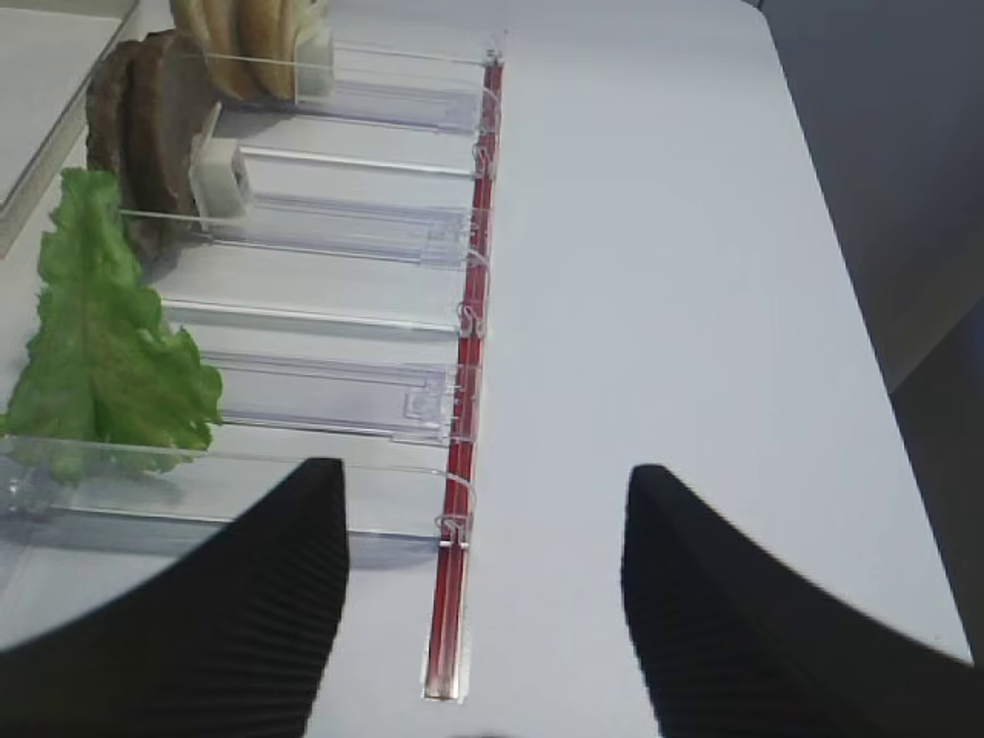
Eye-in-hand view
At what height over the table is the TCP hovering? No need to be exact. The drop is 170 millimeters.
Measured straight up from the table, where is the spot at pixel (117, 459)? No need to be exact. Its height is 19 millimeters.
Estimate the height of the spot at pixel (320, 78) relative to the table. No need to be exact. Its height is 19 millimeters.
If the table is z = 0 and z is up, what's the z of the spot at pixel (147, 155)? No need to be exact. Its height is 70 millimeters.
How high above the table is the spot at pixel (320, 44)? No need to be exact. Its height is 42 millimeters.
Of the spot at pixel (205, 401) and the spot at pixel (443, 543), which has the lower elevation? The spot at pixel (443, 543) is lower.
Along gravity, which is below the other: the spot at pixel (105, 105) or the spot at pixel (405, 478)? The spot at pixel (405, 478) is lower.
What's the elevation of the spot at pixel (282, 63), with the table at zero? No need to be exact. It's 41 millimeters up.
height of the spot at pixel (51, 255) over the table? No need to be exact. It's 96 millimeters up.
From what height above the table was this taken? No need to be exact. The camera is at 282 millimeters.
